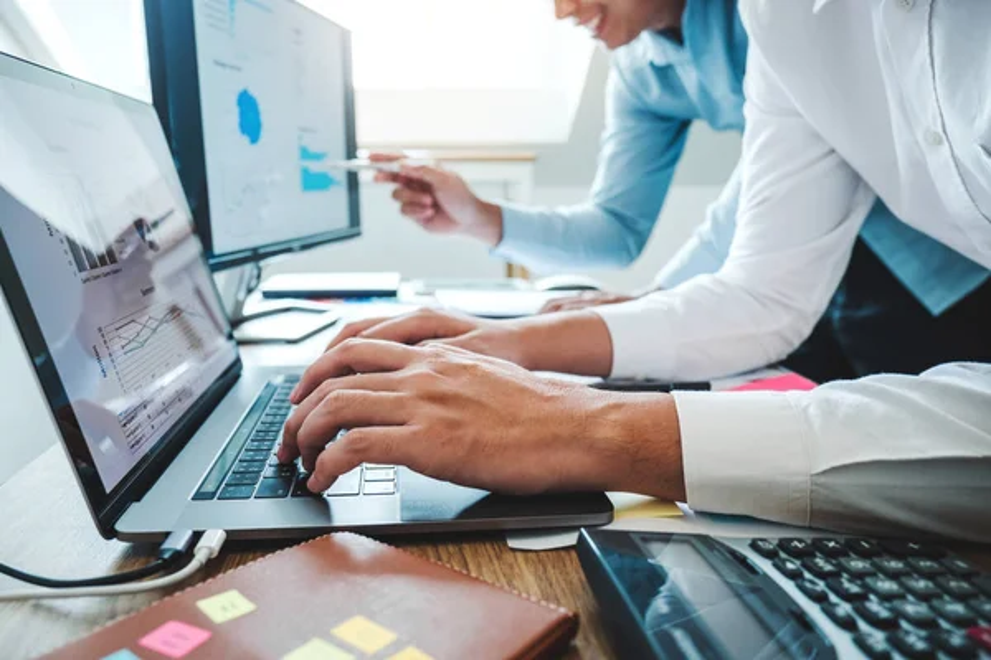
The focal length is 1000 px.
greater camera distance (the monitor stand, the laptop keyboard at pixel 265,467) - The monitor stand
